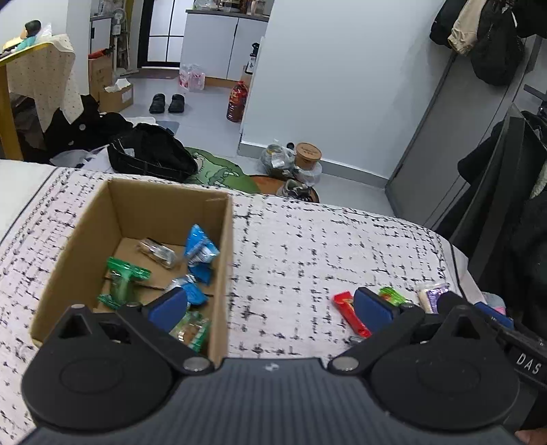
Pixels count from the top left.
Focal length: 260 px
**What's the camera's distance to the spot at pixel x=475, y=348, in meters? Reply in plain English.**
In this image, the depth of the spot at pixel x=475, y=348 is roughly 0.052 m.

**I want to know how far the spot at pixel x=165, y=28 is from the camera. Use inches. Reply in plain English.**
The camera is separated from the spot at pixel x=165, y=28 by 78.2 in.

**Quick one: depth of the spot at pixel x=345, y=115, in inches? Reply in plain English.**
From where the picture was taken, the spot at pixel x=345, y=115 is about 46.6 in away.

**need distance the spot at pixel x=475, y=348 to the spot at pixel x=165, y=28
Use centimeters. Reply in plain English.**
A string stretched from the spot at pixel x=475, y=348 to the spot at pixel x=165, y=28 would measure 320.8 cm.

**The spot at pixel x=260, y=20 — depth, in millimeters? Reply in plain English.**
The range from the camera to the spot at pixel x=260, y=20 is 1662 mm.

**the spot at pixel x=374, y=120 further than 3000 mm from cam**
No.

